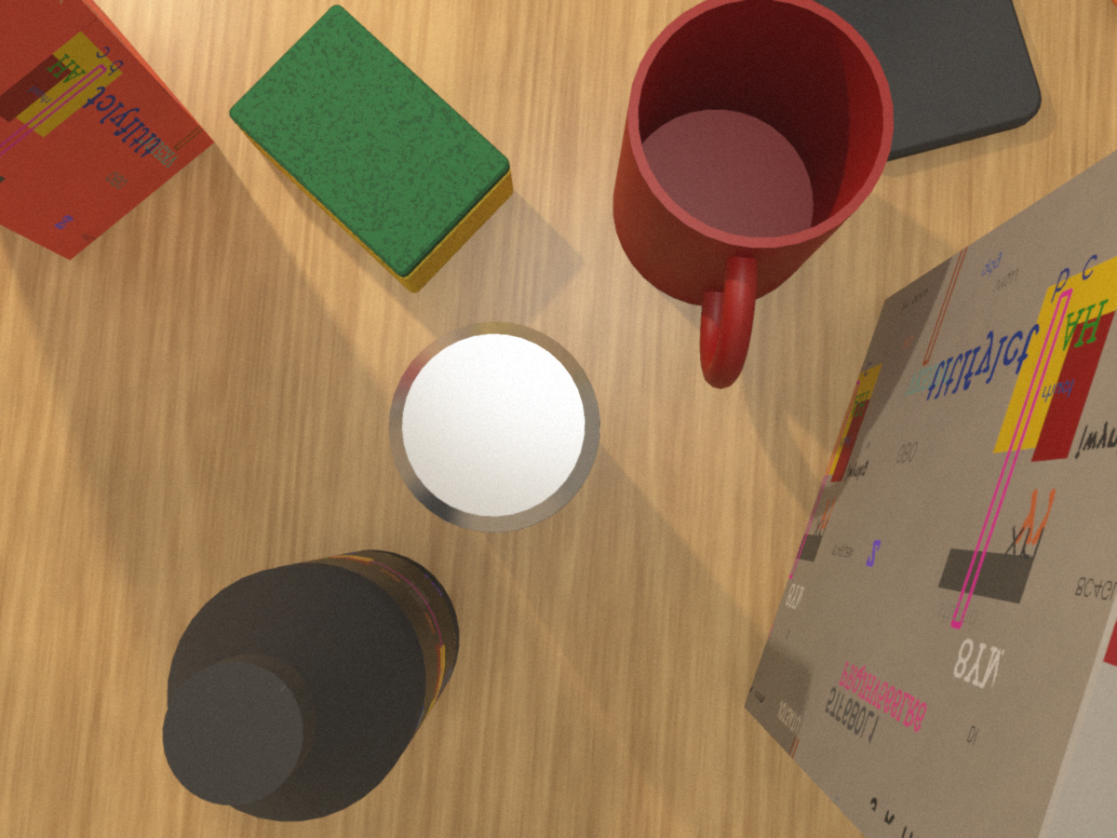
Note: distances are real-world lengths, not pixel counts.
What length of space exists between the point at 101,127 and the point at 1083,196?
0.959ft

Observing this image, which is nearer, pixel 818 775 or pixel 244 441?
pixel 818 775

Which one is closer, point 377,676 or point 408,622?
point 377,676

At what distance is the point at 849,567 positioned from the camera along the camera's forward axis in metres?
0.317

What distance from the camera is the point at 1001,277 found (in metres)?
0.277

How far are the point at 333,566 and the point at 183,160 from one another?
0.192m

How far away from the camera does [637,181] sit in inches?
12.58

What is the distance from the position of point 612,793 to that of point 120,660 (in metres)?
0.187

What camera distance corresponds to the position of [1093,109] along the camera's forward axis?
1.325 feet

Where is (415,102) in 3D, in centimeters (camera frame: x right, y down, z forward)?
(-5.0, -11.1, 36.9)

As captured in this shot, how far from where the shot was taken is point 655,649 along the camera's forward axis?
0.386 meters

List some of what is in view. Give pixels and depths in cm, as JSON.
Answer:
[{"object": "bottle", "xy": [307, 682], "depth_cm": 24.2}, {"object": "mug", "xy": [746, 156], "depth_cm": 39.8}]

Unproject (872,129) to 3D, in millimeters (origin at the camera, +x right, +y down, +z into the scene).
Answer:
(96, -88, 321)

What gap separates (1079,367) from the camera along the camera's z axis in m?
0.211

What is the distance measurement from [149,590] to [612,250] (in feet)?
0.703

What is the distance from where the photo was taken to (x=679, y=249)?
0.334 meters

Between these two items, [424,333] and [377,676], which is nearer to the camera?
[377,676]

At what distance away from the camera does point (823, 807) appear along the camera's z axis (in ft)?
1.252
